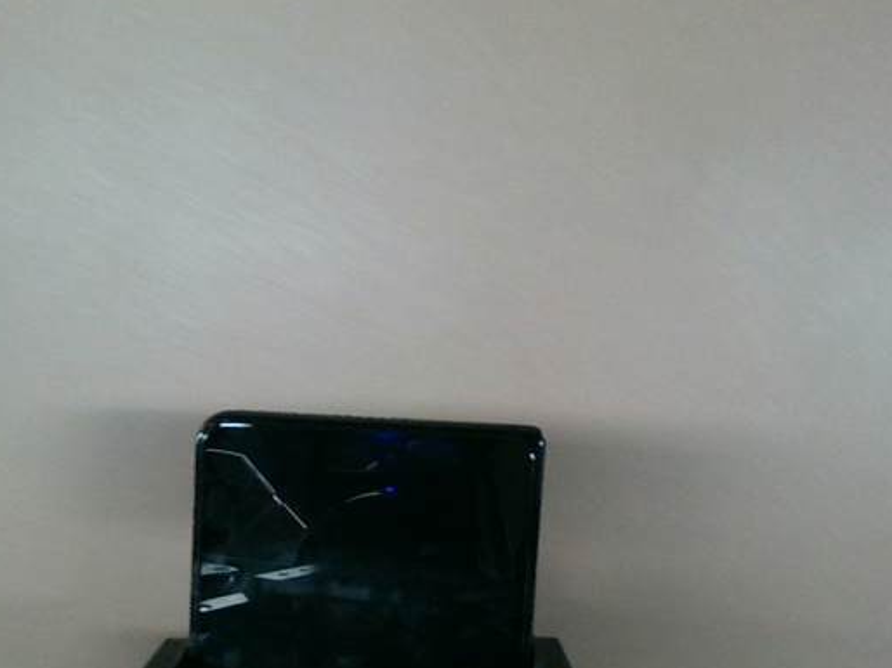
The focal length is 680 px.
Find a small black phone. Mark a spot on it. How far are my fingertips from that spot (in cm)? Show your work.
Where the fingertips would meet: pixel (360, 664), depth: about 16.4 cm
Small black phone: pixel (365, 549), depth: about 13.3 cm
Ahead = object depth - fingertip depth = 13.3 - 16.4 = -3.1 cm
Right of the fingertips: about 0.3 cm
Down from the fingertips: about -3.5 cm
Total distance = sqrt(ahead^2 + right^2 + down^2) = sqrt((-3.1)^2 + 0.3^2 + (-3.5)^2) = 4.7 cm
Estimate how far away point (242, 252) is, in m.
0.18
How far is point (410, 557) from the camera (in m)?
0.13
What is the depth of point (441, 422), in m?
0.13
